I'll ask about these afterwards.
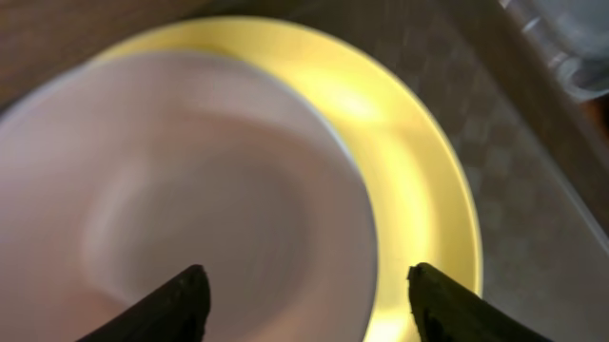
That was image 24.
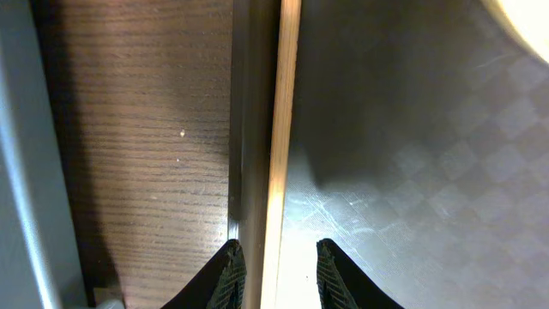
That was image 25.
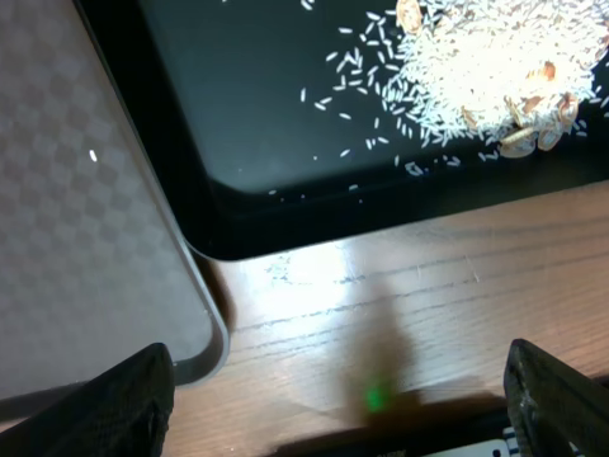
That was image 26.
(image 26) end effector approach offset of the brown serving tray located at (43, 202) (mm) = 166
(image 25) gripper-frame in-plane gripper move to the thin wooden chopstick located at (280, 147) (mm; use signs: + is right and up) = 3, 27
